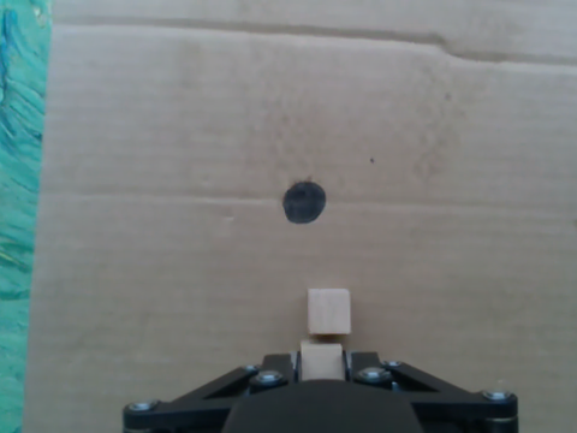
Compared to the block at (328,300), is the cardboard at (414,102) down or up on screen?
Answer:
Up
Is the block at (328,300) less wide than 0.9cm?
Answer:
No
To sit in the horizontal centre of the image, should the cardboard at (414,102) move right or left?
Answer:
Left
